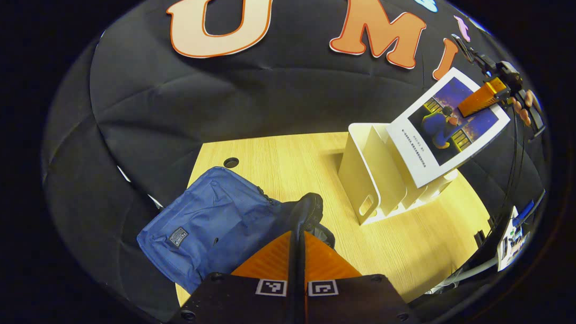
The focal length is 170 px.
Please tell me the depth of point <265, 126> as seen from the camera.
Around 63.6 centimeters.
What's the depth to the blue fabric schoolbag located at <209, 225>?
Around 30.5 centimeters.
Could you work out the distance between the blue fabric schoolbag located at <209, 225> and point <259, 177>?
Around 26.9 centimeters.
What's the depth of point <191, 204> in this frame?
Around 32.4 centimeters.
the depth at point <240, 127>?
Around 62.1 centimeters.
